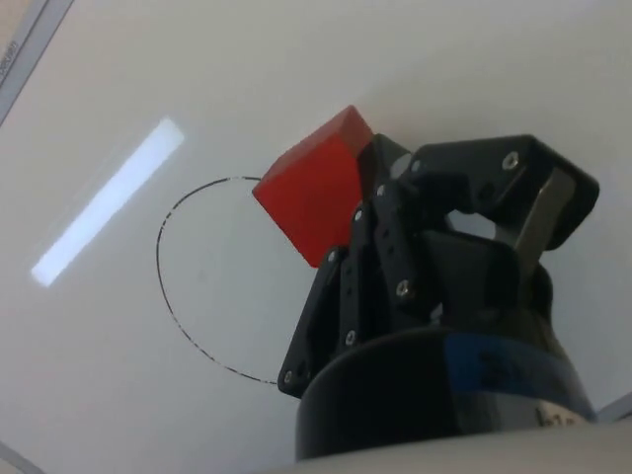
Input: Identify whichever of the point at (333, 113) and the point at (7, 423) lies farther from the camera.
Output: point at (7, 423)
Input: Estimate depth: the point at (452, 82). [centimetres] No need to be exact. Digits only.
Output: 28
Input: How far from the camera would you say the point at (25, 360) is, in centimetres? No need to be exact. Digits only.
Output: 42
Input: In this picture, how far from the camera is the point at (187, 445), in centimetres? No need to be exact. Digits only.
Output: 43
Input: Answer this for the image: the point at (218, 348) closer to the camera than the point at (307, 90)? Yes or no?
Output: no
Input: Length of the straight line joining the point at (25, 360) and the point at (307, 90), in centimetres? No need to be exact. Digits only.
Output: 28
